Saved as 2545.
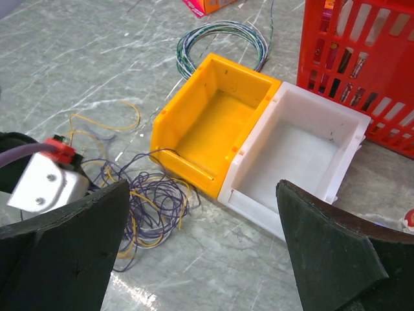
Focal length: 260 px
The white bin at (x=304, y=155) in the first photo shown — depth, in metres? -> I'd say 0.383 m.
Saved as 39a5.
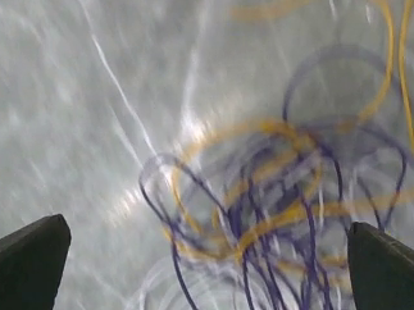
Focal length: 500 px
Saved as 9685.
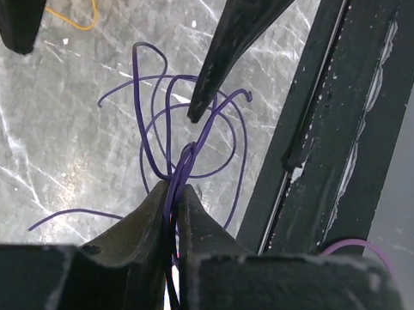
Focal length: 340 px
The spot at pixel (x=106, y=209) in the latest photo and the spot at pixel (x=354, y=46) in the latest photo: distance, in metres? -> That's roughly 0.356 m.
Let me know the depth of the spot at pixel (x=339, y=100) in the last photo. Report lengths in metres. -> Looks like 0.418 m.
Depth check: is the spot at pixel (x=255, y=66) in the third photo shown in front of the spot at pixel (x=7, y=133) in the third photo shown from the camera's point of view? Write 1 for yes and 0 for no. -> 0
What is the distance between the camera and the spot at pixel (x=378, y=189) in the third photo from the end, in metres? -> About 0.354 m from the camera.
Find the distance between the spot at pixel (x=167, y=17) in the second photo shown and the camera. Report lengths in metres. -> Roughly 0.289 m.
